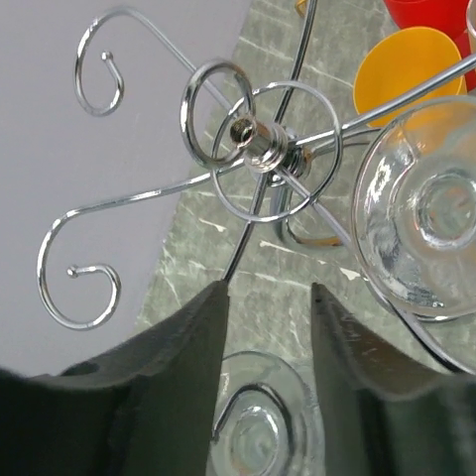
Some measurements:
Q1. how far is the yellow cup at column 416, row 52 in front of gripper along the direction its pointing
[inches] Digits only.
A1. 9.8

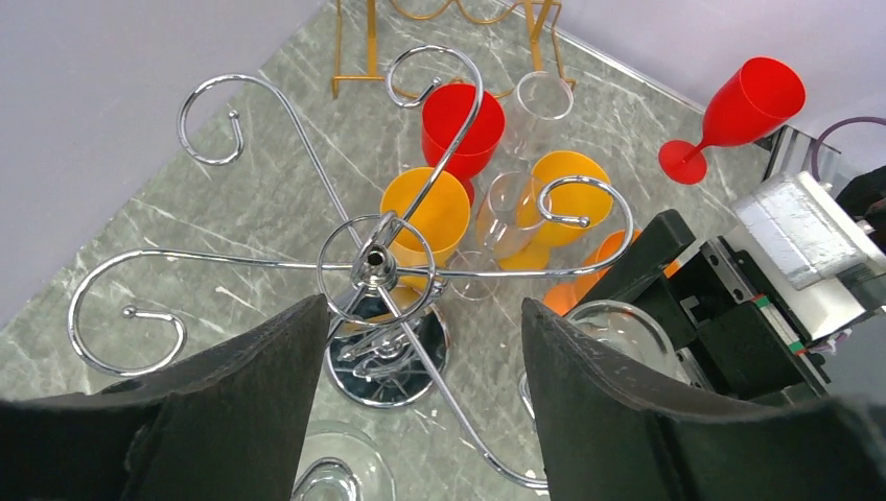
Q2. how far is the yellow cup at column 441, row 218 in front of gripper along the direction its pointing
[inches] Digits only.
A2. 9.5

